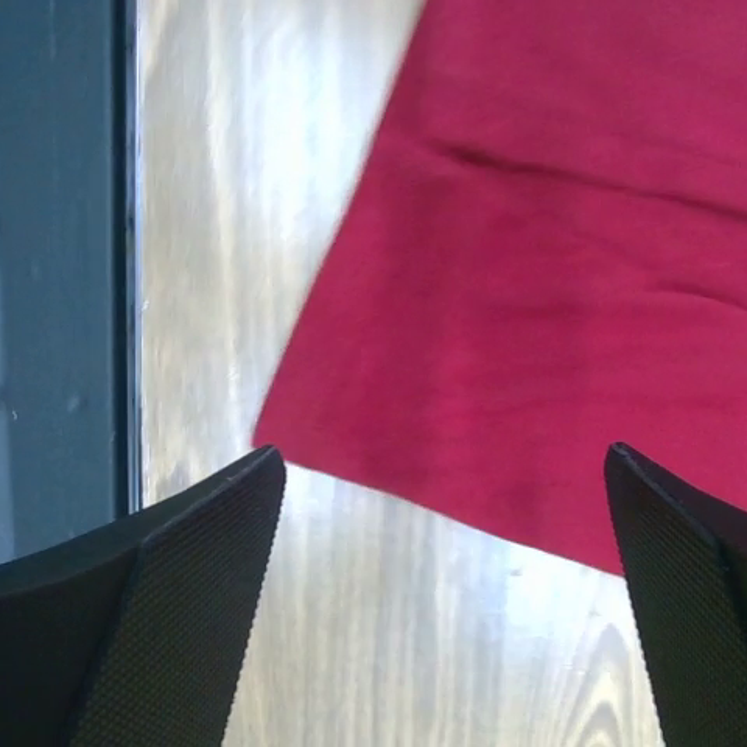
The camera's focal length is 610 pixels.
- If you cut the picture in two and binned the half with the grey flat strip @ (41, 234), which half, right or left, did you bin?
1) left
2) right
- 1
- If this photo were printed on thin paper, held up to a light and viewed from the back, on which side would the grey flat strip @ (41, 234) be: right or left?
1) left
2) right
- 2
